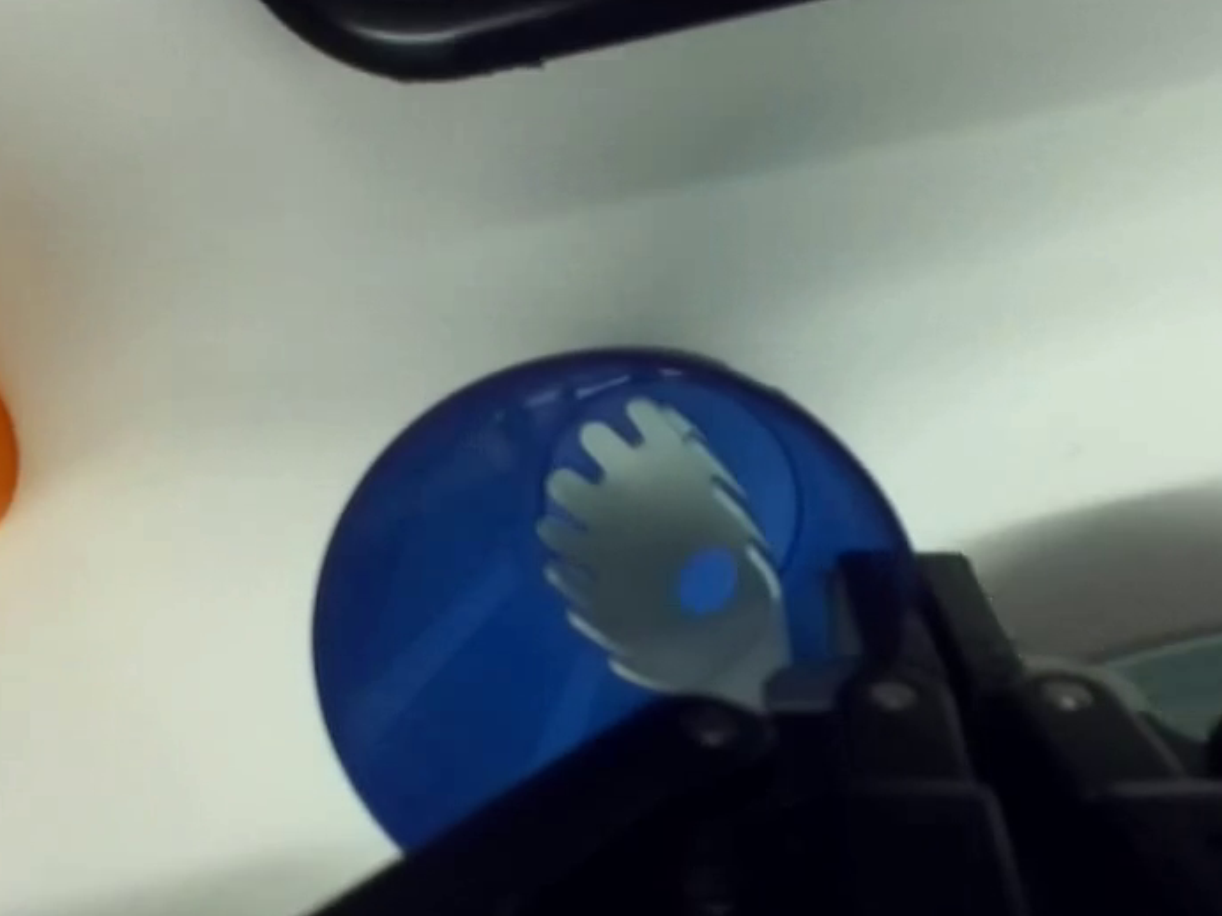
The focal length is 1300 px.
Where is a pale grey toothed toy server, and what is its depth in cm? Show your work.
Position in the image: (644, 577)
Opposite edges: (567, 616), (753, 520)
Size in pixels = sqrt((753 - 567)^2 + (616 - 520)^2) = 209 px
Physical size ≈ 3.2 cm
Distance = focal length * physical size / size in pixels = 1300 * 3.2 / 209 = 19.9 cm
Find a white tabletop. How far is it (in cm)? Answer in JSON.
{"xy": [158, 596], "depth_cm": 27.3}
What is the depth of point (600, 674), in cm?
19.4
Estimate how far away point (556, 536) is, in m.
0.190
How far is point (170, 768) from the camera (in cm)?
28.4
